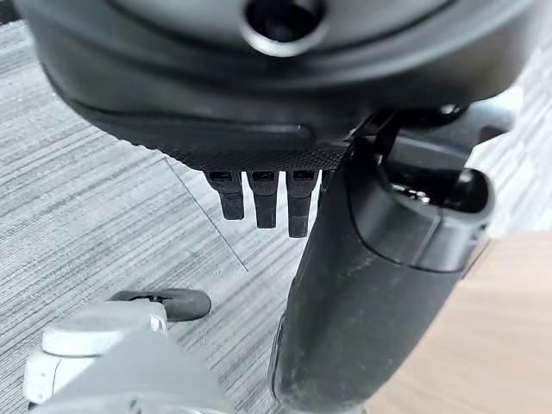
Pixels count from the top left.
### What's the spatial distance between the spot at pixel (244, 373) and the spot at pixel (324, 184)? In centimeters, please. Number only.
59.8

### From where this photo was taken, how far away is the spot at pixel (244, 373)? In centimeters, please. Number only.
58.8

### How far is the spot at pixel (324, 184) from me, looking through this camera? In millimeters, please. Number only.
128

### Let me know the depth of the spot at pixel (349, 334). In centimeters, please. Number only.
7.0

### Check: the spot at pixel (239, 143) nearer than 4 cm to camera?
Nope.

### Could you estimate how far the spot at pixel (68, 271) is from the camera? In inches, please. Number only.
19.2

